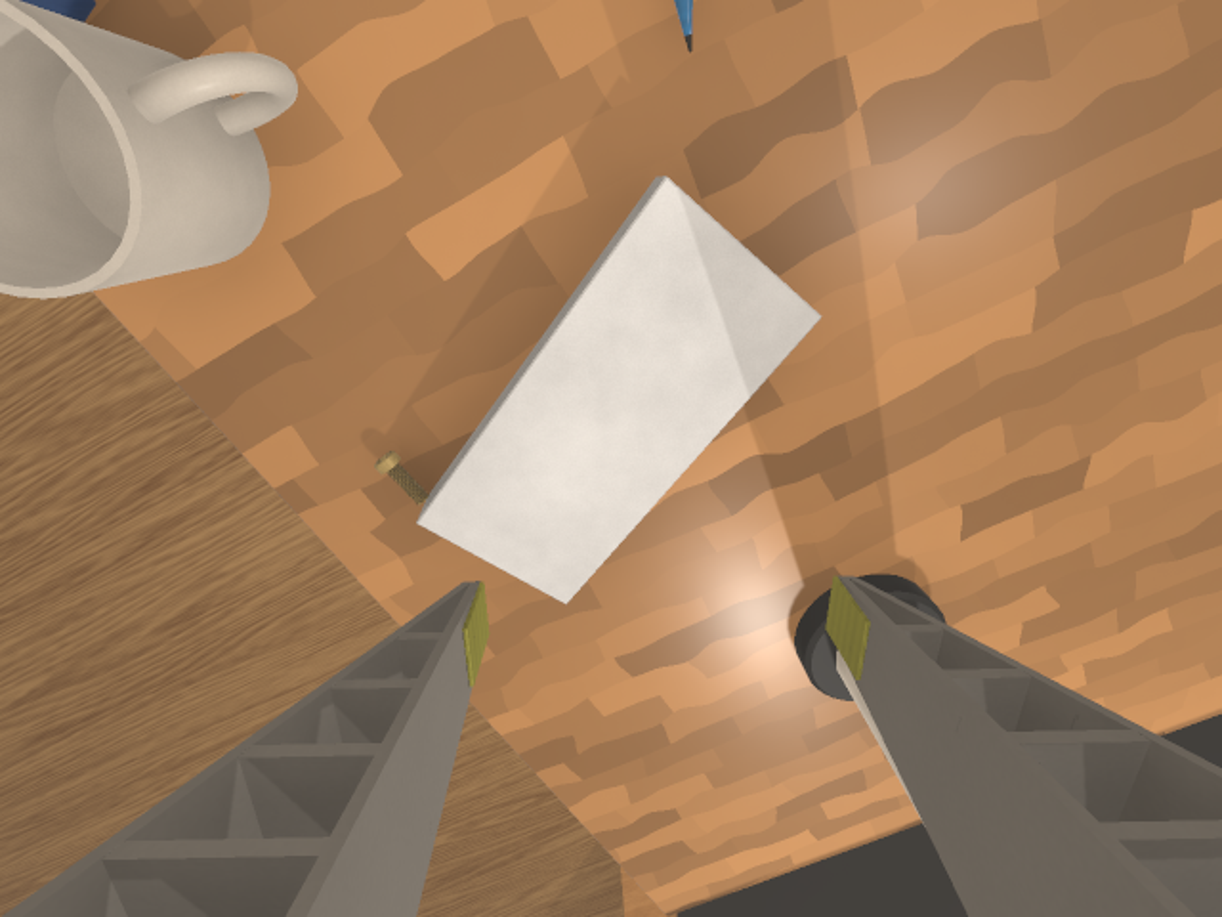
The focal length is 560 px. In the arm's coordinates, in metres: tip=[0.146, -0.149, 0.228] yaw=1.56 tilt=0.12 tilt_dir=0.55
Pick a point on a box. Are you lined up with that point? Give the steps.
Box: pixel (617, 396)
Going straight down, the gripper lands at: (606, 375)
Offset right in the picture: about 0.005 m
Offset up in the picture: about -0.010 m
Picture right, in the arm's axes = (cos(yaw), sin(yaw)) = (cos(1.56), sin(1.56)) = (0.011, 1.000)
Picture up, in the arm's axes = (-sin(yaw), cos(yaw)) = (-1.000, 0.011)
Move = offset right * picture right + offset up * picture up = 0.005 * (0.011, 1.000) + (-0.010) * (-1.000, 0.011) = (0.010, 0.005) m
New position = tip + move = (0.146, -0.149) + (0.010, 0.005) = (0.156, -0.144) m
Length of the move = sqrt(0.010^2 + 0.005^2) = 0.011 m
Lined up (within 0.02 m)? 0.011 < 0.02, so yes
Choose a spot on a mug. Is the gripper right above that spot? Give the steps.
Mug: pixel (167, 159)
Going straight down, the gripper lands at: (606, 375)
Offset right in the picture: about -0.135 m
Offset up in the picture: about 0.084 m
Picture right, in the arm's axes = (cos(yaw), sin(yaw)) = (cos(1.56), sin(1.56)) = (0.011, 1.000)
Picture up, in the arm's axes = (-sin(yaw), cos(yaw)) = (-1.000, 0.011)
Move = offset right * picture right + offset up * picture up = -0.135 * (0.011, 1.000) + 0.084 * (-1.000, 0.011) = (-0.085, -0.134) m
New position = tip + move = (0.146, -0.149) + (-0.085, -0.134) = (0.061, -0.283) m
Length of the move = sqrt((-0.085)^2 + (-0.134)^2) = 0.159 m
Lined up (within 0.02 m)? 0.159 >= 0.02, so no
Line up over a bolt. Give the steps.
Bolt: pixel (401, 476)
Going straight down, the gripper lands at: (606, 375)
Offset right in the picture: about -0.102 m
Offset up in the picture: about -0.056 m
Picture right, in the arm's axes = (cos(yaw), sin(yaw)) = (cos(1.56), sin(1.56)) = (0.011, 1.000)
Picture up, in the arm's axes = (-sin(yaw), cos(yaw)) = (-1.000, 0.011)
Move = offset right * picture right + offset up * picture up = -0.102 * (0.011, 1.000) + (-0.056) * (-1.000, 0.011) = (0.055, -0.103) m
New position = tip + move = (0.146, -0.149) + (0.055, -0.103) = (0.201, -0.252) m
Length of the move = sqrt(0.055^2 + (-0.103)^2) = 0.117 m
Lined up already (within 0.02 m)? 0.117 >= 0.02, so no
